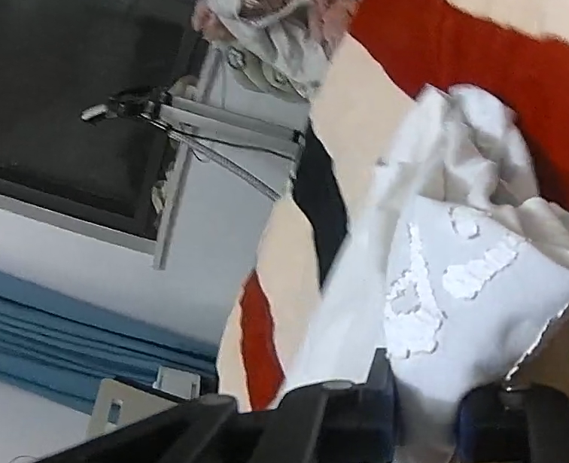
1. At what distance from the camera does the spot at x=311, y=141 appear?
About 25.7 inches from the camera.
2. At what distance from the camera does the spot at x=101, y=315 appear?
About 79.9 inches from the camera.
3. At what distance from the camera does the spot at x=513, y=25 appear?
About 11.3 inches from the camera.
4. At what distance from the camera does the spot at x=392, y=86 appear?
About 18.0 inches from the camera.
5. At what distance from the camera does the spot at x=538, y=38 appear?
About 10.2 inches from the camera.
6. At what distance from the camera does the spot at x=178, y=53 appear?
About 70.0 inches from the camera.
